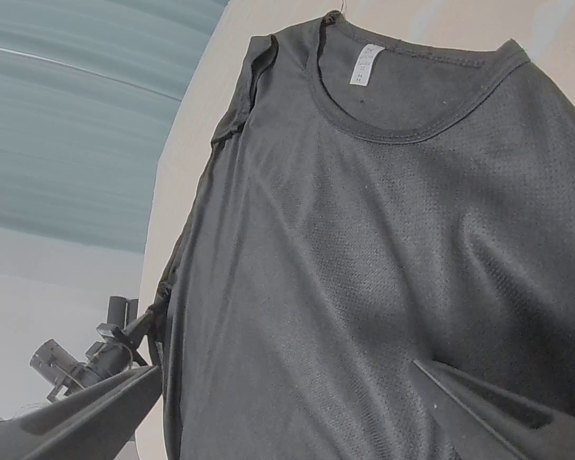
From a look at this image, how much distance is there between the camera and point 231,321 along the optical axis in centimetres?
25.0

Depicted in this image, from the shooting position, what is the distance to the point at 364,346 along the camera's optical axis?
123 millimetres

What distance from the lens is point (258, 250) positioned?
9.09 inches

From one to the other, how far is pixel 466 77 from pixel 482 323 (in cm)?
11.0

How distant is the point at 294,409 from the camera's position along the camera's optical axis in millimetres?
152

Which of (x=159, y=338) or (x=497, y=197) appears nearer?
(x=497, y=197)

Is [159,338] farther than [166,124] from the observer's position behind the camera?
No

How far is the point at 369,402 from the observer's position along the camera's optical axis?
0.364 feet

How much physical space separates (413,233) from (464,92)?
0.234 feet

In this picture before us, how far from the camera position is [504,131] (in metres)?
0.089

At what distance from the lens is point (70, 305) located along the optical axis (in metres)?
1.951

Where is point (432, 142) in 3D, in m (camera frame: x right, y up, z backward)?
(0.069, 0.042, -0.118)

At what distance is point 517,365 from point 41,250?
9.540ft

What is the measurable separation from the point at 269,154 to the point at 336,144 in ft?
0.293

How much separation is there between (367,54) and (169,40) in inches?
60.87

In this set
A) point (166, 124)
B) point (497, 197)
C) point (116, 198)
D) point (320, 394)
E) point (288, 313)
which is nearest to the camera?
point (497, 197)

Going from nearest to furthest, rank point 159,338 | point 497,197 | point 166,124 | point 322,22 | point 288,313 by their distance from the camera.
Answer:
point 497,197, point 288,313, point 322,22, point 159,338, point 166,124

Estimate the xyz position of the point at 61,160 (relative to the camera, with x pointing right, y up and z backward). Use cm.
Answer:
(-158.2, 49.3, -153.1)

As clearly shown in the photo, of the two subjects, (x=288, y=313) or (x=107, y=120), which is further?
(x=107, y=120)

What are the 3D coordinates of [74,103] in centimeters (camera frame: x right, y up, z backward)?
(-128.0, 77.3, -128.8)

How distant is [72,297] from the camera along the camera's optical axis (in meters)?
1.972

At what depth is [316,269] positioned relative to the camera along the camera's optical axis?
0.166 metres

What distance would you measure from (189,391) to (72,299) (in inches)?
96.65
